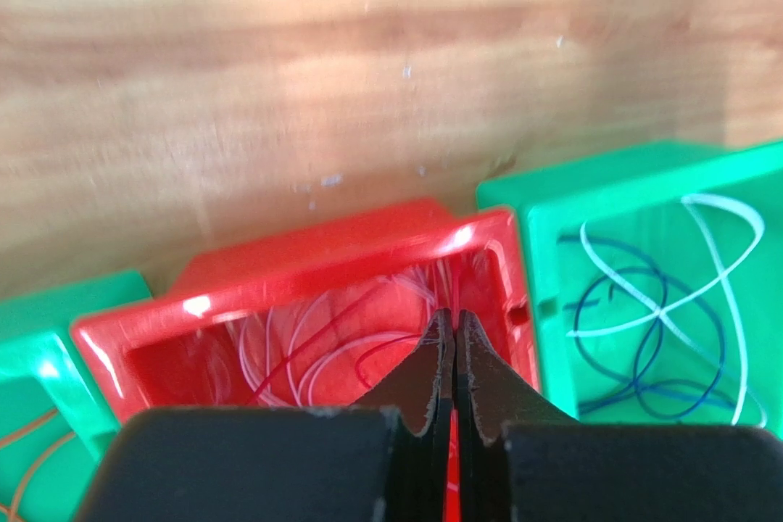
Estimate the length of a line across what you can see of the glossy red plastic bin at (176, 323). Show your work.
Actual span: about 12.1 cm
Opposite edges: (74, 326), (526, 290)
Apparent span = sqrt((526 - 74)^2 + (326 - 290)^2) = 453 px
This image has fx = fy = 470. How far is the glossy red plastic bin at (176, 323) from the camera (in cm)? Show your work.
Distance from the camera = focal length * actual span / apparent span = 470 * 12.1 / 453 = 12.6 cm
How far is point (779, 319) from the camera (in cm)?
19.7
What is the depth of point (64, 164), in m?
0.169
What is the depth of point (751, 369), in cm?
22.4
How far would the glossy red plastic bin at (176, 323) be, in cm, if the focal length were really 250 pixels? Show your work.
Distance from the camera = focal length * actual span / apparent span = 250 * 12.1 / 453 = 6.7 cm
